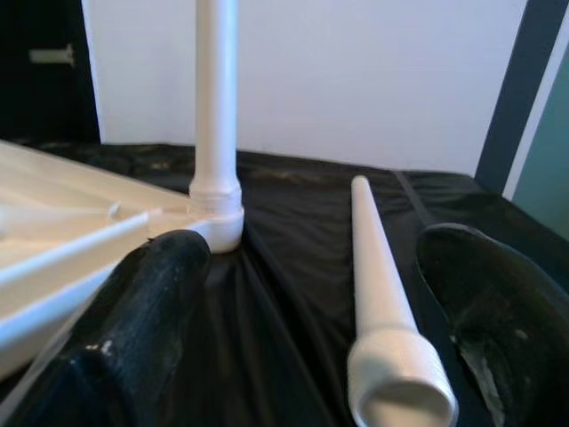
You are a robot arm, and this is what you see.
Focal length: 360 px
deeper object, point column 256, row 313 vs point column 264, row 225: point column 264, row 225
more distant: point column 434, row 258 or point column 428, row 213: point column 428, row 213
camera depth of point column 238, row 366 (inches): 7.9
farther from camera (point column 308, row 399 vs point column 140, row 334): point column 308, row 399
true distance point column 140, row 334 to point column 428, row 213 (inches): 17.3
